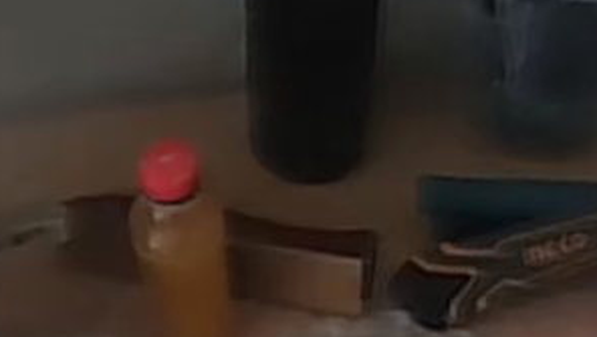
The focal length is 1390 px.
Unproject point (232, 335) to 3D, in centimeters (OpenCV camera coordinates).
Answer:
(-3.8, 9.8, 81.4)

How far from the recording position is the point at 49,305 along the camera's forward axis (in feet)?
2.781

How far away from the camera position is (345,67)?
84.5 cm

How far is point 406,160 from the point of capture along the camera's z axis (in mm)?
901

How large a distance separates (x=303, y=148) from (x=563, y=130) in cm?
17.0

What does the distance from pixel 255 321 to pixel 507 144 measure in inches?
8.29

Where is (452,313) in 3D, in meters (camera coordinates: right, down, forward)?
(0.090, 0.085, 0.825)

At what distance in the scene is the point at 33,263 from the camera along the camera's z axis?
2.762 feet

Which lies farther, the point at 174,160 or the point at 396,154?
the point at 396,154

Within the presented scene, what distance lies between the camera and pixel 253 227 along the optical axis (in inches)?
32.20

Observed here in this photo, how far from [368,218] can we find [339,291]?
8.4 centimetres

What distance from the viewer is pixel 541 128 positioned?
0.907 metres

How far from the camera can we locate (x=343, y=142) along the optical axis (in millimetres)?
884

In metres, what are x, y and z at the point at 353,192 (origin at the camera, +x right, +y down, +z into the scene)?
(0.035, 0.015, 0.892)

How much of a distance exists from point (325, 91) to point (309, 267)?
0.111 m

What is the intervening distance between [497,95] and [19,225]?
12.79 inches

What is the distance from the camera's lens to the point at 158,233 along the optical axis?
72.0cm

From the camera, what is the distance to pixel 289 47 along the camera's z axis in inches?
32.44

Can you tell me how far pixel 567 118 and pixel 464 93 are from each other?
6.8 cm
